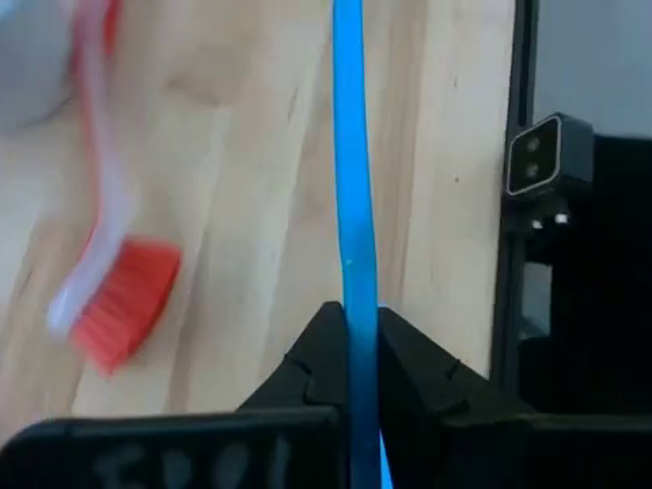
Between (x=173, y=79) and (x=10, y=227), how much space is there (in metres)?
0.120

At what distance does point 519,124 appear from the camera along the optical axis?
0.305m

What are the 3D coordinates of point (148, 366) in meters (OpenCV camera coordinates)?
(-0.092, 0.063, 0.227)

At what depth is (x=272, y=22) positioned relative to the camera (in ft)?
0.923

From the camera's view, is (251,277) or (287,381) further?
(251,277)

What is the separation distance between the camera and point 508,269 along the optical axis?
0.933 feet

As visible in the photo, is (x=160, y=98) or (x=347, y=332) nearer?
(x=347, y=332)

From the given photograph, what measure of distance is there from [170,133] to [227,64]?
0.188 ft

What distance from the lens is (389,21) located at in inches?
11.87

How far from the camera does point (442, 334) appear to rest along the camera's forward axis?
26.6cm

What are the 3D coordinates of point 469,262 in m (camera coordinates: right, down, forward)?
(0.091, 0.012, 0.279)

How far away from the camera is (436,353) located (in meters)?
0.078

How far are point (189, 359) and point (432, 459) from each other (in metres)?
0.195

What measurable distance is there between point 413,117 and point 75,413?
259mm

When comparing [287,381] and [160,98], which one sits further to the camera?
[160,98]

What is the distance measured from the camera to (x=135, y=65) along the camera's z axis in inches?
10.08

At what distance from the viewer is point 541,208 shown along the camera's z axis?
0.271m

